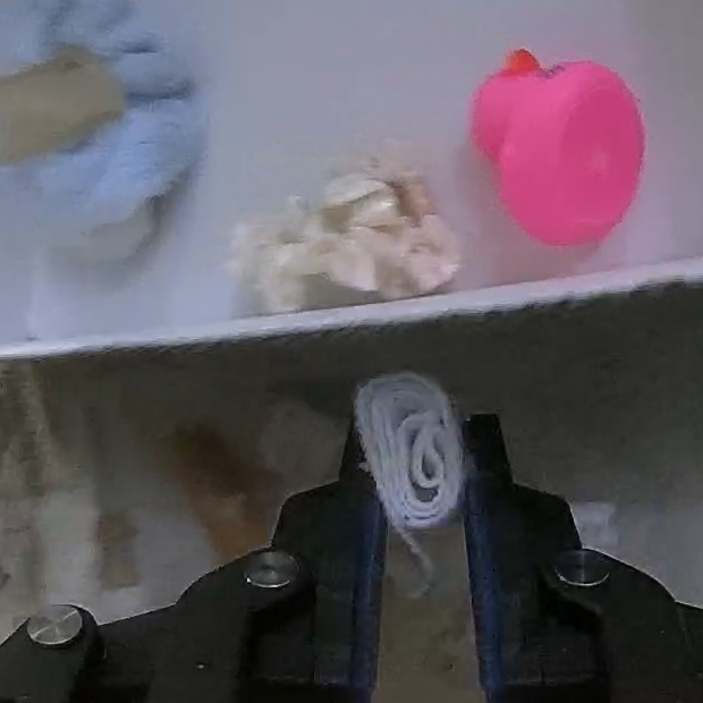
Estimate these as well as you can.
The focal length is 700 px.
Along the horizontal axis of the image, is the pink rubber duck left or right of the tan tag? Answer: right
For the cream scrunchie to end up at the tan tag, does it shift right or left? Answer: left
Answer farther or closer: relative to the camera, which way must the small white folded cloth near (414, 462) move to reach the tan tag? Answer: farther
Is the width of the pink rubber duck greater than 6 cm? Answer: no
